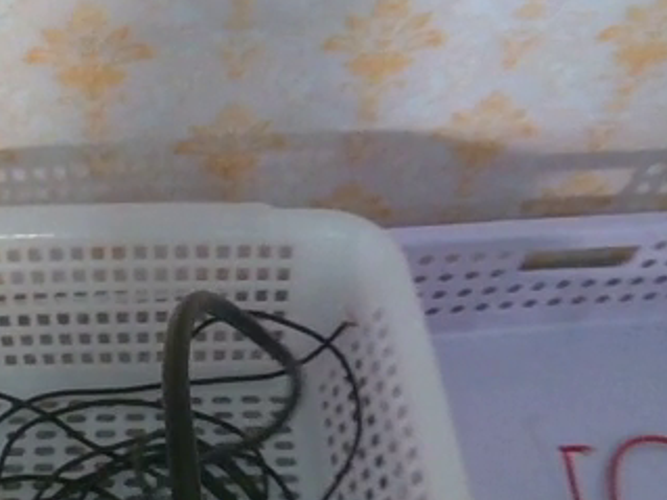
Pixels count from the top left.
**Question:** How far are the spot at (542, 408) and the spot at (53, 354) from each other? (Unit: cm) A rough figure will do. Write numbers in words.
**Answer:** twenty-seven centimetres

**Question:** From the spot at (274, 448), how far is the spot at (109, 486)? (Unit: cm) A rough figure will do. Write numbers in words.
**Answer:** nine centimetres

**Question:** How far does the spot at (274, 448) lie from the point of view of this shot? (Unit: cm) A rough figure will do. Write numbers in words.
**Answer:** forty-three centimetres

**Question:** I'd like the distance from the camera to the spot at (53, 354). (Unit: cm) A rough figure will do. Write numbers in words.
**Answer:** forty-three centimetres

